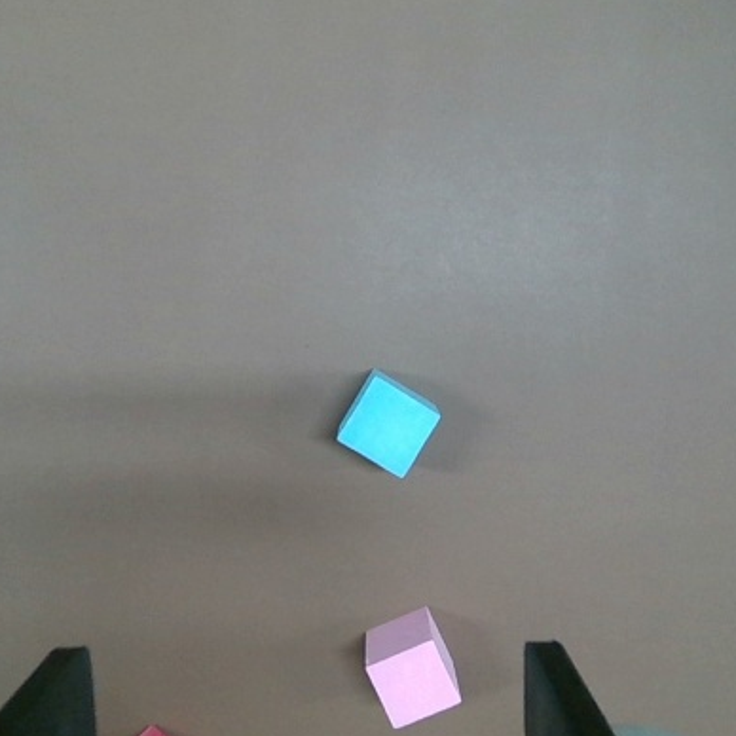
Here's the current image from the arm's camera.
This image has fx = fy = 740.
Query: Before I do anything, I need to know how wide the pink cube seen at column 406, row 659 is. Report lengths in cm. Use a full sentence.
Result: The breadth of the pink cube seen at column 406, row 659 is about 6.6 cm.
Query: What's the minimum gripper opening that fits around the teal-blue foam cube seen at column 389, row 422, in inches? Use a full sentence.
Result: The teal-blue foam cube seen at column 389, row 422 is approximately 2.5 in in width.
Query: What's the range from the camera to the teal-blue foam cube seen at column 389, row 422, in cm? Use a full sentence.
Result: The distance from the camera to the teal-blue foam cube seen at column 389, row 422 is 56.7 cm.
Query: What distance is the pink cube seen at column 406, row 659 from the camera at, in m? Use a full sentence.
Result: From the viewpoint of this photo, the pink cube seen at column 406, row 659 is 0.585 m away.
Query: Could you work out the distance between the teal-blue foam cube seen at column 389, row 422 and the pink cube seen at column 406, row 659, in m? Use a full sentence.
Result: The real-world distance between the teal-blue foam cube seen at column 389, row 422 and the pink cube seen at column 406, row 659 is approximately 0.192 m.
